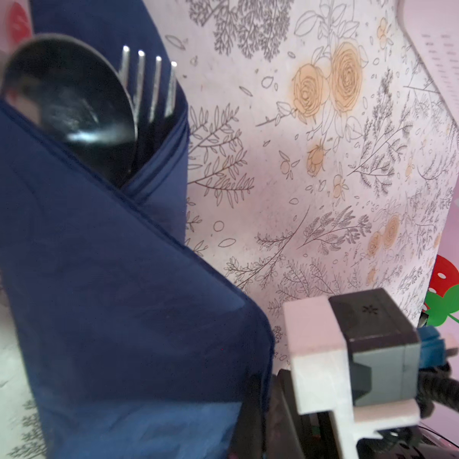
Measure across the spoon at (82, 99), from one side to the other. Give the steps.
Actual size ≈ 2.9 cm
Opposite edges: (53, 137), (110, 64)
Size in pixels = √((110 - 53)² + (137 - 64)²) = 93 px
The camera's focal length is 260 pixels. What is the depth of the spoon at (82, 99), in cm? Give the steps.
Distance from the camera = focal length × actual size / size in pixels = 260 × 2.9 / 93 = 8.1 cm
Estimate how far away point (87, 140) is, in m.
0.084
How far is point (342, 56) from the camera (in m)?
0.167
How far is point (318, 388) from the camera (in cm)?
8.9
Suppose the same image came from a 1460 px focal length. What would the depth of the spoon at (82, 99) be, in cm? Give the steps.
Distance from the camera = focal length × actual size / size in pixels = 1460 × 2.9 / 93 = 45.5 cm
